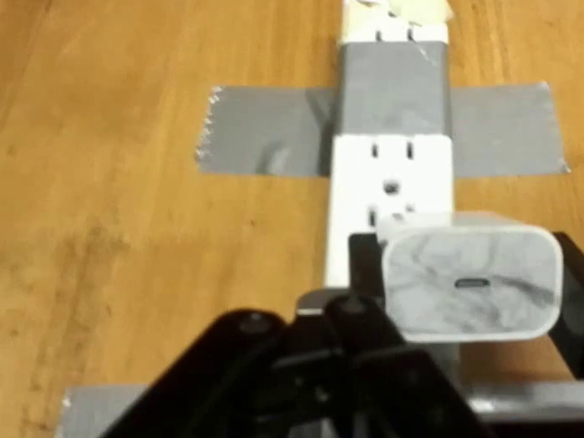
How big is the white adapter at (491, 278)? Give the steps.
Physical span ≈ 4.3 cm
Endpoints: (383, 278), (562, 278)
Apparent span = 562 - 383 = 179 px
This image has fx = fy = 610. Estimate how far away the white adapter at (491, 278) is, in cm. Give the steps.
Depth = focal length · physical span / apparent span = 610 · 4.3 / 179 = 14.7 cm
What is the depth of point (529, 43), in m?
0.298
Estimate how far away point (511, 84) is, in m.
0.286
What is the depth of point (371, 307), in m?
0.125
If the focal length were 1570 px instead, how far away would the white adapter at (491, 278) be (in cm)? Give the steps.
Depth = focal length · physical span / apparent span = 1570 · 4.3 / 179 = 37.7 cm
